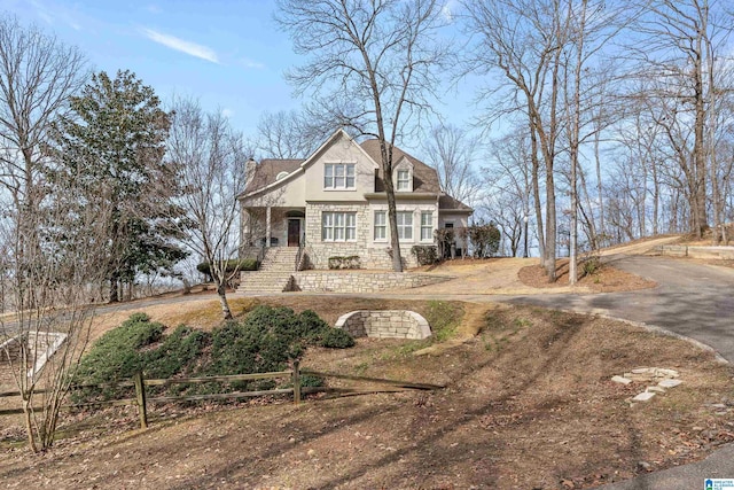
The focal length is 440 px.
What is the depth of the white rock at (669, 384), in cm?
605.5
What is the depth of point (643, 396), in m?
5.660
